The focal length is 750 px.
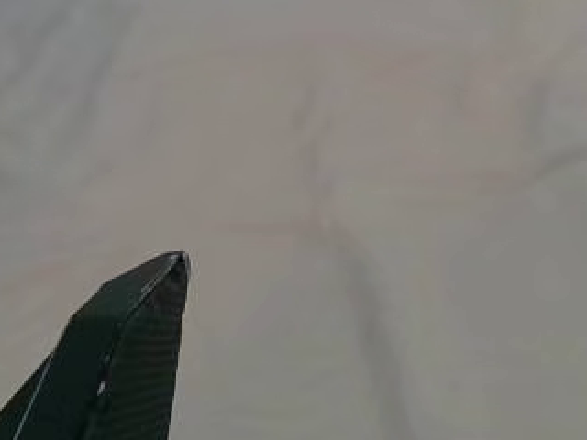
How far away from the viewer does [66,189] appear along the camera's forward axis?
1.239 ft

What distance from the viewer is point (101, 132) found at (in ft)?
1.348

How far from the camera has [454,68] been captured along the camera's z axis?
1.203ft

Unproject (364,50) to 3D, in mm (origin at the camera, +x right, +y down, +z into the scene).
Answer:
(39, -94, 404)

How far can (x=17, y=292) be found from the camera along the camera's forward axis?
328mm

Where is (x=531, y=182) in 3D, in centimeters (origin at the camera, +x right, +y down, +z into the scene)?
(9.5, -1.5, 28.9)

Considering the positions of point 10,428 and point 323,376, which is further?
point 323,376

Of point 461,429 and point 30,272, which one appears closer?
point 461,429

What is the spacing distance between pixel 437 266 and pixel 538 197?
5.1 cm

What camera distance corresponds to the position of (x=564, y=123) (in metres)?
0.311

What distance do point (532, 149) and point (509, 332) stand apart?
0.097 meters

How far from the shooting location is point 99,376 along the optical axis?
0.262ft

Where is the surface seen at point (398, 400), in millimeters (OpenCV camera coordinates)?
(34, 57, 235)

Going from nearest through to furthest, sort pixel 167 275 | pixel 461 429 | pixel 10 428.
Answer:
pixel 10 428, pixel 167 275, pixel 461 429

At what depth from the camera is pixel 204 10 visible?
0.499m

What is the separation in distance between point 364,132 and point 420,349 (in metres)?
0.130

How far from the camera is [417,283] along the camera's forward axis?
26.7cm

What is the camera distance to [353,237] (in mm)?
295

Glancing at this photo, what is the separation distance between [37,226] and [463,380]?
22.1 cm

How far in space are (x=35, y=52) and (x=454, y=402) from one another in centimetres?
40.7

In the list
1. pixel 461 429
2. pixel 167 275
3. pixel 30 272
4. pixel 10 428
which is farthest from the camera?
pixel 30 272

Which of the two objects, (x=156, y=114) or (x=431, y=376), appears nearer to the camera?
(x=431, y=376)

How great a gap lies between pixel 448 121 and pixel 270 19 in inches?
6.82
